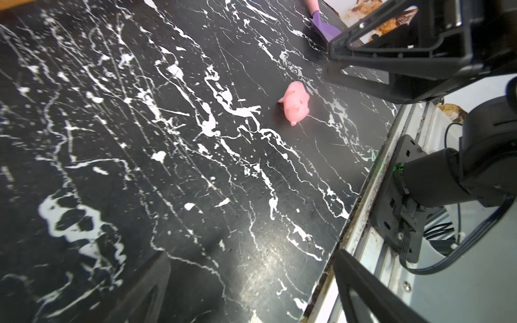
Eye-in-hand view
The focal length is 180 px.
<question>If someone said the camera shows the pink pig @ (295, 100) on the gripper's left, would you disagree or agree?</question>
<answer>disagree</answer>
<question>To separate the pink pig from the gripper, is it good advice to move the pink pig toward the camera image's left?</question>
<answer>no</answer>
